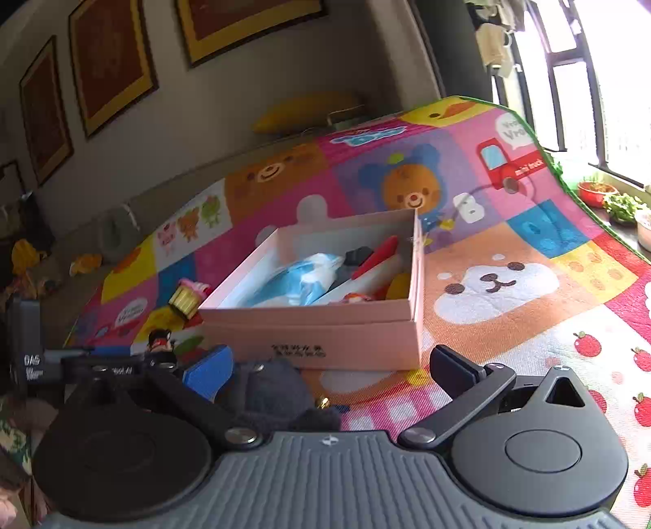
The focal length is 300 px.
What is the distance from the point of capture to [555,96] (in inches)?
76.85

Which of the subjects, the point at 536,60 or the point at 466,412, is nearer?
the point at 466,412

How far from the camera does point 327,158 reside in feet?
1.552

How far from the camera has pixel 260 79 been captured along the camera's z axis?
1.116m

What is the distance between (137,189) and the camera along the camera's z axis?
4.617ft

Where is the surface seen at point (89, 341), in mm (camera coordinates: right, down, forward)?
(-478, 135, 450)

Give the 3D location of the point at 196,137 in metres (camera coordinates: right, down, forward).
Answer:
(-0.642, -0.650, 1.252)

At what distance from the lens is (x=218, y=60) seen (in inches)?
42.89

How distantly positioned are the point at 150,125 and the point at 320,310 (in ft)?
5.299

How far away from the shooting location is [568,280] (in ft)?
0.854

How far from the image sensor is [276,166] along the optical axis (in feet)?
1.679

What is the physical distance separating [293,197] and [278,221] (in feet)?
0.148

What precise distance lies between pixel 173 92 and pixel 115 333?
1322 millimetres

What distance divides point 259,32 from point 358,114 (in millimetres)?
732

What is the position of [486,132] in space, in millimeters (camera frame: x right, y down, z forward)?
(247, -223, 401)

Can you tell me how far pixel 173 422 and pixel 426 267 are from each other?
34.7 centimetres

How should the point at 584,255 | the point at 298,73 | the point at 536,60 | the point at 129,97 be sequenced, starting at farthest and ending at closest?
the point at 536,60, the point at 129,97, the point at 298,73, the point at 584,255

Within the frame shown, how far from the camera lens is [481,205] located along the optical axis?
0.398 m

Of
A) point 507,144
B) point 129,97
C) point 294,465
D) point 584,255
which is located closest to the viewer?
point 294,465

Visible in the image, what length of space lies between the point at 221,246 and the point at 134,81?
1.478m

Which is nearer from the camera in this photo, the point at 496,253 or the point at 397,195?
the point at 496,253

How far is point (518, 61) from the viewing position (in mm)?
2131

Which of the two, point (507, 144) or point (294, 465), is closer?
point (294, 465)
